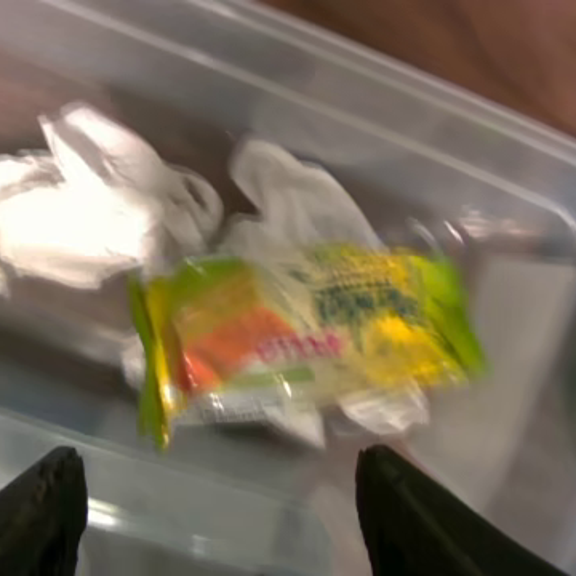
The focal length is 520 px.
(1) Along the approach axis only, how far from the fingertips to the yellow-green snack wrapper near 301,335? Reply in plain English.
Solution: Only counting the approach direction, the yellow-green snack wrapper near 301,335 is forward of the fingertip plane by 8.8cm.
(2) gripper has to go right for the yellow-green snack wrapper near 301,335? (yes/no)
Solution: yes
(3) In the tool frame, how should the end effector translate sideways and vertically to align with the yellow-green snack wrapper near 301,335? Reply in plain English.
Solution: To line the gripper up with the yellow-green snack wrapper near 301,335 in its own frame, it should move 3.0cm right and 2.3cm down.
